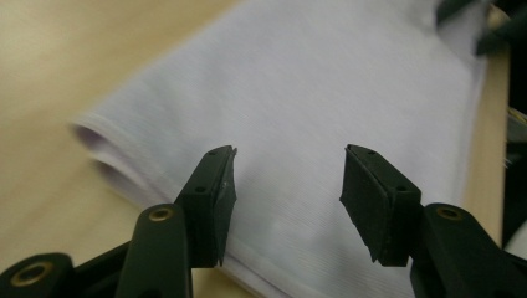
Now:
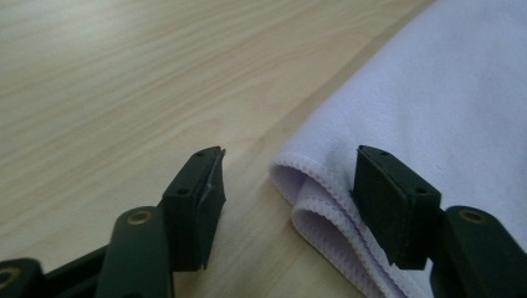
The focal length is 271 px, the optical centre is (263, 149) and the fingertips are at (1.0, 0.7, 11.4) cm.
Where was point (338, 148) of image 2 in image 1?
[150, 118]
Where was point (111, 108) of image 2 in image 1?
out of view
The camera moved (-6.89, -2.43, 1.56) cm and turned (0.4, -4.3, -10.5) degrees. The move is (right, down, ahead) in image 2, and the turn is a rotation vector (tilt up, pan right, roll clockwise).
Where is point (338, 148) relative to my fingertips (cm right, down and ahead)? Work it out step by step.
In image 1: (150, 118)
Lens distortion: small
Corrected for the turn = (150, 118) rotated by (-0.4, 4.3, 10.5) degrees = (180, 103)
Parallax in x = 180 - 338 = -158 px
Pixels from centre = 180 - 263 = -83 px
Depth = (focal length × move right - pixels from centre × move ahead) / parallax = (271 × (-6.89) - (-83) × 1.56) / (-158) = (-1867.19 - (-129.48)) / (-158) = -1737.71 / (-158) = 11.0 cm
Right of the camera = (x - centre x) × depth / focal length = (338 - 263) × 11.0 / 271 = 3.0 cm
Down from the camera = (y - centre y) × depth / focal length = (148 - 149) × 11.0 / 271 = 0.0 cm
Offset = (right, down, depth) - fingertips = (3.0, 0.0, 11.0) - (1.0, 0.7, 11.4) = (2.0, -0.7, -0.4) cm
Would the fingertips close on that exact spot? maybe
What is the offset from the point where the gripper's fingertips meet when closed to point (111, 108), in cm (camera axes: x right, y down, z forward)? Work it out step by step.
In image 1: out of view, so can't triangulate
Depth ≈ 12.1 cm
Right of the camera = (x - centre x) × depth / focal length = (111 - 263) × 12.1 / 271 = -6.8 cm
Down from the camera = (y - centre y) × depth / focal length = (108 - 149) × 12.1 / 271 = -1.8 cm
Offset = (right, down, depth) - fingertips = (-6.8, -1.8, 12.1) - (1.0, 0.7, 11.4) = (-7.8, -2.5, 0.7) cm
Would the fingertips close on that exact spot? no
